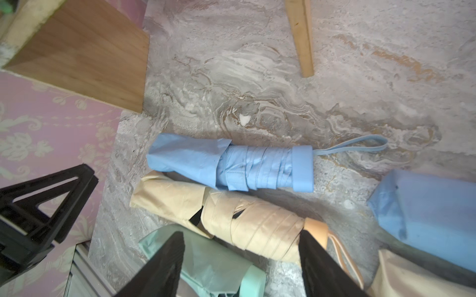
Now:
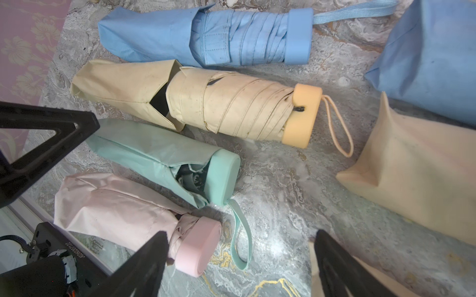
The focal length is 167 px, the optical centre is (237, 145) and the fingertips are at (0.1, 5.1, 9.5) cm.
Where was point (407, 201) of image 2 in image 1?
out of view
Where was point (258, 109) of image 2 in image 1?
[275, 246]
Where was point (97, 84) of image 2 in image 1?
[148, 201]
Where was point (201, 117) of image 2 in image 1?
[230, 239]
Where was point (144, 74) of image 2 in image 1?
[183, 198]
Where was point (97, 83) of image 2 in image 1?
[148, 200]
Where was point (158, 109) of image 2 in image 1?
[194, 224]
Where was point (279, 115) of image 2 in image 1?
[293, 253]
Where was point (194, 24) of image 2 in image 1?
[217, 164]
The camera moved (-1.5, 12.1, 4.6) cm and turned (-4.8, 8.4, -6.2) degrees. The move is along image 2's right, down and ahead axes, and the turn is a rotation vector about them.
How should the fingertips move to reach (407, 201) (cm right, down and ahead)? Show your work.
Match in image 1: out of view, so can't triangulate
Depth by eye ≈ 11.8 cm
Right of the camera ≈ 12.1 cm
Down from the camera ≈ 3.7 cm
Offset = (right, down, depth) − fingertips = (12.1, 3.7, 11.8) − (0.1, 5.1, 9.5) = (12.0, -1.4, 2.3) cm
Between the fingers? no
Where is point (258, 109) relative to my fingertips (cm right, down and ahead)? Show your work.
Match in image 1: (275, 246)
Lens distortion: small, but non-square pixels can throw off triangulation
Depth by eye ≈ 15.0 cm
Right of the camera ≈ 1.9 cm
Down from the camera ≈ -3.0 cm
Offset = (right, down, depth) − fingertips = (1.9, -3.0, 15.0) − (0.1, 5.1, 9.5) = (1.8, -8.1, 5.5) cm
Between the fingers? no
